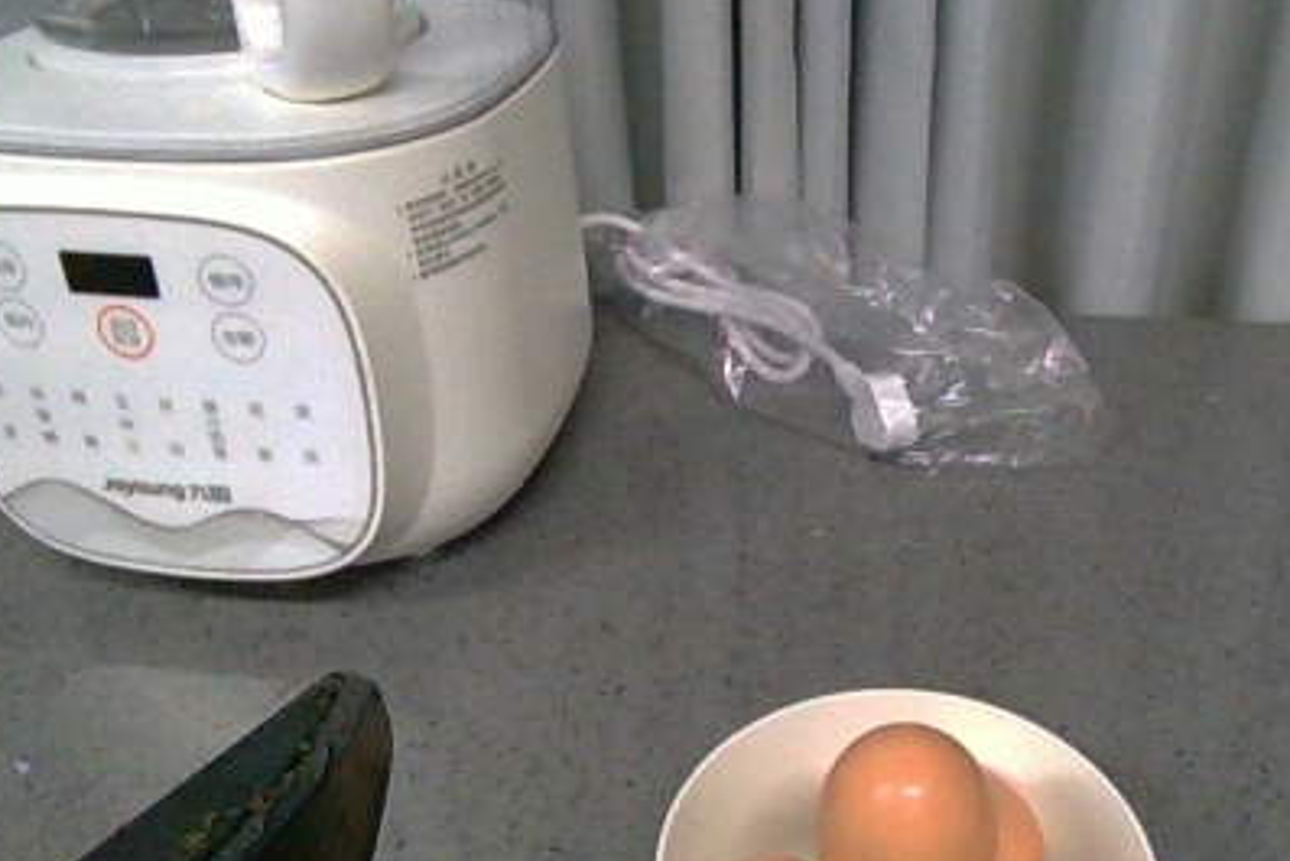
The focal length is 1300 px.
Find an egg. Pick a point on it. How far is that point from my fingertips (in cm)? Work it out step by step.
Where the fingertips would meet: at (887, 718), depth ≈ 10.0 cm
Egg: at (908, 833), depth ≈ 28.0 cm
Forward = object depth − fingertip depth = 28.0 − 10.0 = 18.0 cm
Right of the fingertips ≈ 1.9 cm
Down from the fingertips ≈ 6.6 cm
Total distance = √(forward² + right² + down²) = √(18.0² + 1.9² + 6.6²) = 19.3 cm
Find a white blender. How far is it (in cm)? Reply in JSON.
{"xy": [251, 287], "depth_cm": 38.0}
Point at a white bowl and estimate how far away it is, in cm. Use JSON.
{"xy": [752, 797], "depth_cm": 34.0}
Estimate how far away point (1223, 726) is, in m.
0.413
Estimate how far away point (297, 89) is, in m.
0.385
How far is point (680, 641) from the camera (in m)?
0.445
